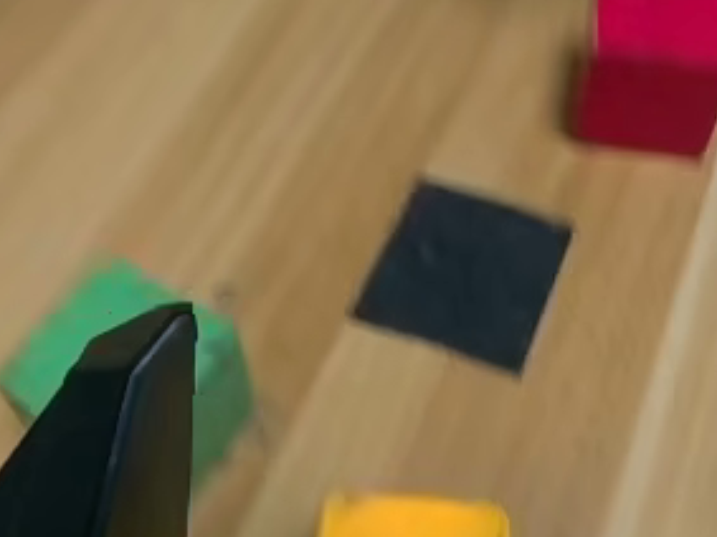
* **more remote of the surface at x=54, y=24 and the surface at x=632, y=381:** the surface at x=54, y=24
* **camera depth of the surface at x=120, y=216:** 30 cm
* **viewer distance to the surface at x=545, y=140:** 31 cm
